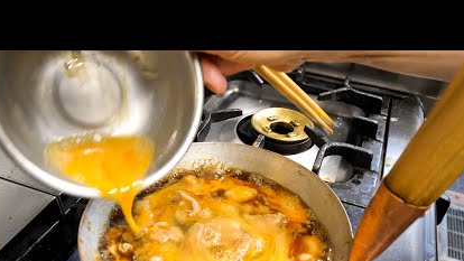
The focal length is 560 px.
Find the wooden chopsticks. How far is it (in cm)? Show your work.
Position in the image: (296, 95)
Opposite edges: (257, 65), (332, 129)
Apparent size = sqrt((332 - 257)^2 + (129 - 65)^2) = 99 px
Actual size: about 8.9 cm
Distance = focal length * actual size / apparent size = 560 * 8.9 / 99 = 50.3 cm
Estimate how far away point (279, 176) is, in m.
0.497
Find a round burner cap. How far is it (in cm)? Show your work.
Position in the image: (281, 124)
Opposite edges: (251, 119), (313, 127)
Apparent size = sqrt((313 - 251)^2 + (127 - 119)^2) = 63 px
Actual size: about 6.6 cm
Distance = focal length * actual size / apparent size = 560 * 6.6 / 63 = 58.7 cm
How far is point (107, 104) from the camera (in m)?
0.408
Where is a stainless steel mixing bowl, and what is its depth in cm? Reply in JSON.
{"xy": [90, 102], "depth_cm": 40.0}
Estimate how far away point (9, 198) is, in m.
0.463
